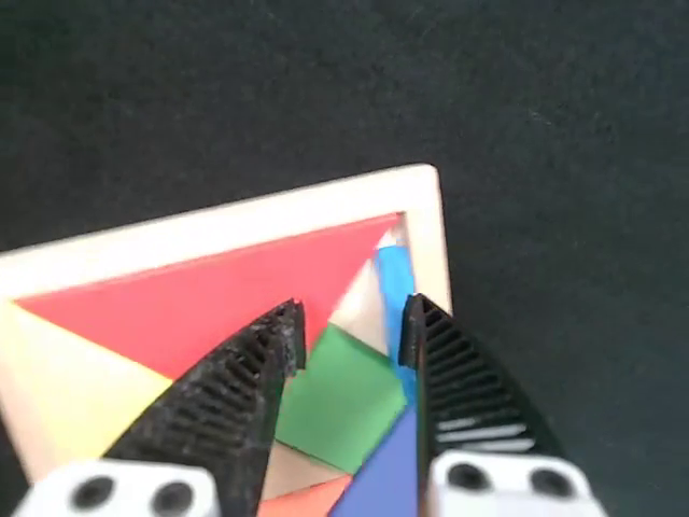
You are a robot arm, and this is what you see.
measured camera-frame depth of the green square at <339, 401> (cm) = 14.5
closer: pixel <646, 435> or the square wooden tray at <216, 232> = square wooden tray at <216, 232>
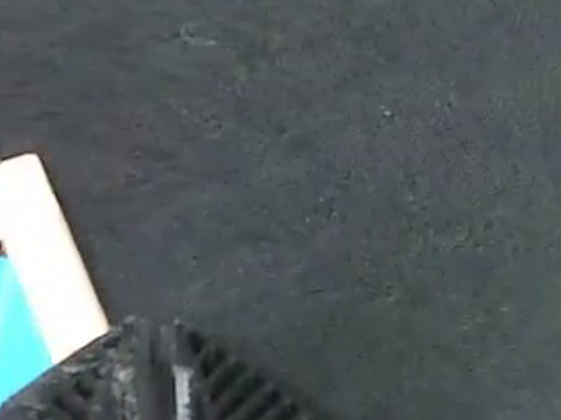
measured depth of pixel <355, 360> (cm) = 15.7
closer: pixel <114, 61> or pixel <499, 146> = pixel <114, 61>
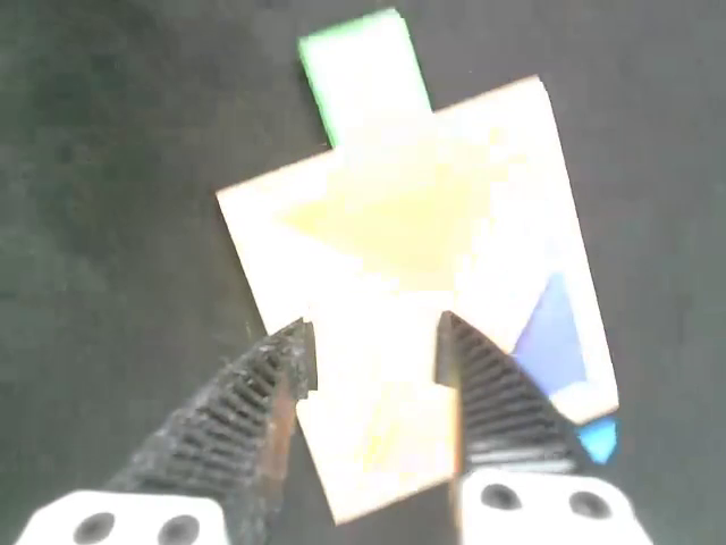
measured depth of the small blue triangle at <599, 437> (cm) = 21.3
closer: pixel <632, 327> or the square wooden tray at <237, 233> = square wooden tray at <237, 233>
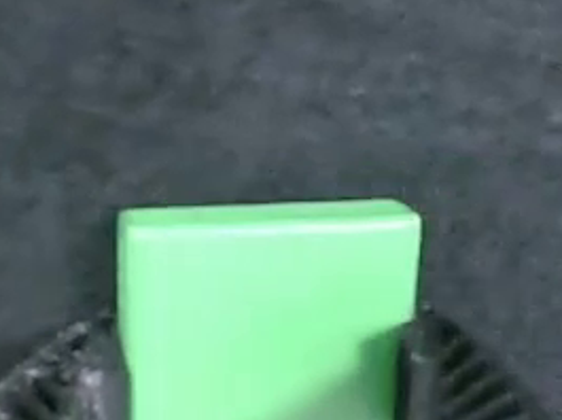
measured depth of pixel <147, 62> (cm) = 11.5
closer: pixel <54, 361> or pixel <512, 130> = pixel <54, 361>
